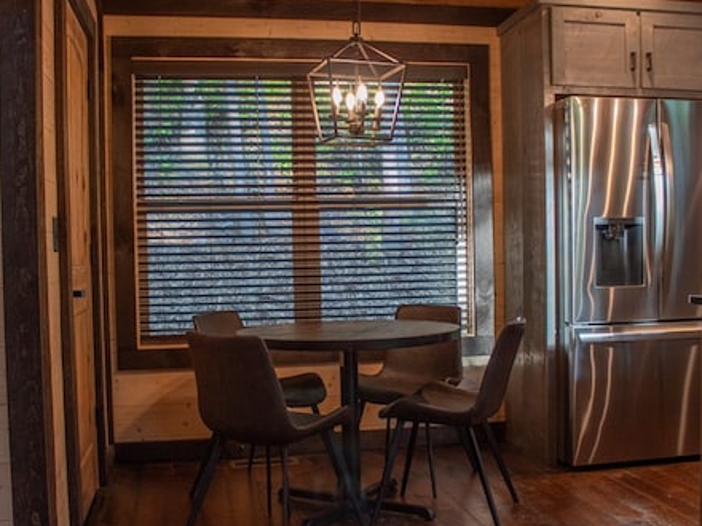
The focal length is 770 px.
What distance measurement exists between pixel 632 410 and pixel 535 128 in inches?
58.8

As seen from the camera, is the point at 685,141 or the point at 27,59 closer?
the point at 27,59

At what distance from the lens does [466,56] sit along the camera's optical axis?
4274 mm

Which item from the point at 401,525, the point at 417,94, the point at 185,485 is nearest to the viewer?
the point at 401,525

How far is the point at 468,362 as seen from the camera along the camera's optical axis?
4305mm

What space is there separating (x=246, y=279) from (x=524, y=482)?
1.76m

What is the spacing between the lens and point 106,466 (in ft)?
11.9

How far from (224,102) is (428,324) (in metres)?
1.71

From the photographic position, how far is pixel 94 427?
348cm

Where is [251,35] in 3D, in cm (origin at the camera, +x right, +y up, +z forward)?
(-53, 120, 410)

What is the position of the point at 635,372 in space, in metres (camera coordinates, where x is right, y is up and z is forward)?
(1.41, -0.54, 3.75)

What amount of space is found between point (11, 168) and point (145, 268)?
1920 millimetres

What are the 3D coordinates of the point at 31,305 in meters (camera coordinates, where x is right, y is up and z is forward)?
(-0.90, -0.12, 2.17)

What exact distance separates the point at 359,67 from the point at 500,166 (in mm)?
1768

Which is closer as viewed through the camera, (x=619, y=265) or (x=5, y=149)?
(x=5, y=149)

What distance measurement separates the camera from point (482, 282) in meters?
4.30

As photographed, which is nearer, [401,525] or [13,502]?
[13,502]

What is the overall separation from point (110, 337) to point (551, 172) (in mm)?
2399

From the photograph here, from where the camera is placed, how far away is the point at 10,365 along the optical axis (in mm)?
2178

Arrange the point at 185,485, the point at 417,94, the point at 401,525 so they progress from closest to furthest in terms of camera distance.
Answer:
the point at 401,525 < the point at 185,485 < the point at 417,94

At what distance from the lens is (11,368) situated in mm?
2180

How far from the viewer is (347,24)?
13.8ft

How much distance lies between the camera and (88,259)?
344 cm
